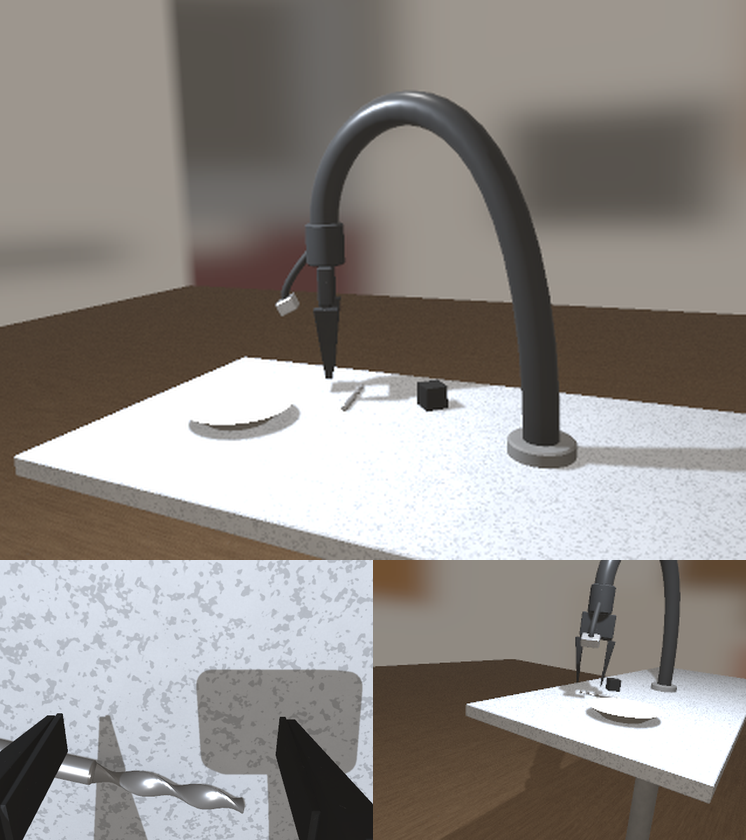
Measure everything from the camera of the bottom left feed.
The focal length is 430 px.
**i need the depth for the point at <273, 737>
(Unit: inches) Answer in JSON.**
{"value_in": 6.9}

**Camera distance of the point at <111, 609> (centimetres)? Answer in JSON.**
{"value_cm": 15.2}

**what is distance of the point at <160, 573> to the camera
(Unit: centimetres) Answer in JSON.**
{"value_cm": 14.7}

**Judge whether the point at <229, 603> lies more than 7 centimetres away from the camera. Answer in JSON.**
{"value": true}

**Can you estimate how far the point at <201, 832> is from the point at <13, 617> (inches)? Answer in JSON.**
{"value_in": 4.7}

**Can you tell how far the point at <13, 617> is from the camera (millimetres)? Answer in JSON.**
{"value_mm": 154}

